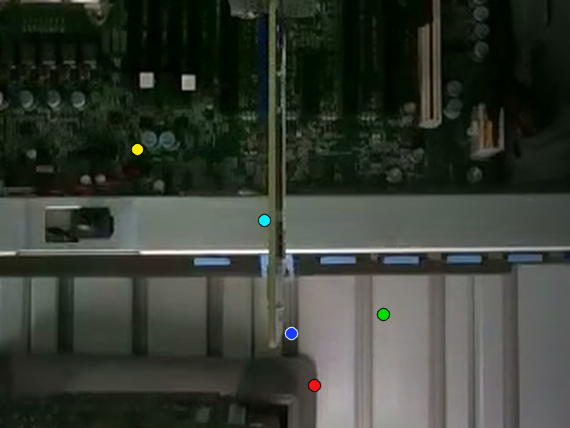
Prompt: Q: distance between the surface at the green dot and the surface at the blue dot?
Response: 5.0 centimeters

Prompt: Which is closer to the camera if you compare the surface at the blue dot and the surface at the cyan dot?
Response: The surface at the cyan dot

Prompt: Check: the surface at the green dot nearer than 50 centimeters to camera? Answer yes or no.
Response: Yes

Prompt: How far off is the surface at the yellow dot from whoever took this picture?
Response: 35.0 centimeters

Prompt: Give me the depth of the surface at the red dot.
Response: 36.0 centimeters

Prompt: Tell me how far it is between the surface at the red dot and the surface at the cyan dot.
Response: 18.6 centimeters

